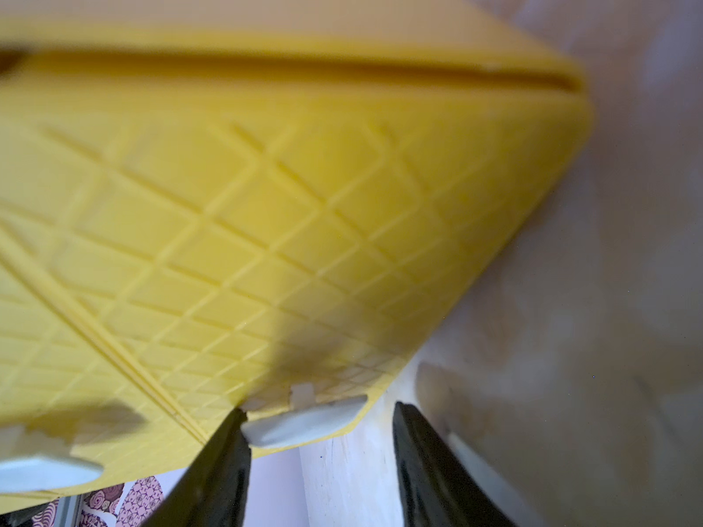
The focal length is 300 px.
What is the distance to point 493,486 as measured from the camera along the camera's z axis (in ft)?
0.25

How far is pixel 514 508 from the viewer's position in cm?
7.0

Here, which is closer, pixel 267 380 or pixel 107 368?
pixel 107 368

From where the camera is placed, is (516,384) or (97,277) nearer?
(97,277)

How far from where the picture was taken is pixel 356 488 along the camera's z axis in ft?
0.66

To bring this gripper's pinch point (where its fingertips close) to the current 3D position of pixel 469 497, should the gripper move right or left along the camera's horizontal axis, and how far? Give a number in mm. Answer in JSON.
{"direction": "right", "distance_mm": 33}

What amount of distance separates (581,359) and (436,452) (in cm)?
4.1

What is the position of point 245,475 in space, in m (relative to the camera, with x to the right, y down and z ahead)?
(-0.034, 0.063, 0.093)

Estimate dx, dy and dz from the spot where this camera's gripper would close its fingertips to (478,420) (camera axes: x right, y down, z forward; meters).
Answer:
(0.040, -0.012, -0.019)

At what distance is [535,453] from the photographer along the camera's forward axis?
0.206 ft

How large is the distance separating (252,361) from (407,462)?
0.182ft

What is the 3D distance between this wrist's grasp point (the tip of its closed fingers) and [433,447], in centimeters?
3.5

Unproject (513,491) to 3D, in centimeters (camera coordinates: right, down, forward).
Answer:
(3.4, 4.6, 6.9)

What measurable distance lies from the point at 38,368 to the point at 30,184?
1.63 inches

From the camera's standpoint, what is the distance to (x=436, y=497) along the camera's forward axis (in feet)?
0.23

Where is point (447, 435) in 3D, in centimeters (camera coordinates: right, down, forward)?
(2.7, 4.7, 9.2)

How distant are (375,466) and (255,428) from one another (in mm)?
101

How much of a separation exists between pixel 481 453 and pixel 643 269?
0.06 meters

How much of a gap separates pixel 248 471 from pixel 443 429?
6.3 centimetres

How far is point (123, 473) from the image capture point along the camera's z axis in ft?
0.40

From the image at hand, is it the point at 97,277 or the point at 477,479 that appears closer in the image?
the point at 97,277

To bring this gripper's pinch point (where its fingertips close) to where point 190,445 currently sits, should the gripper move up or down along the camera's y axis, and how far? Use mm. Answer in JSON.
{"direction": "down", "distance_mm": 21}

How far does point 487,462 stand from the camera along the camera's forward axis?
7.6cm

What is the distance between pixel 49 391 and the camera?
0.197 ft

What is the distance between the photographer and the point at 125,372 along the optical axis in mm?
62
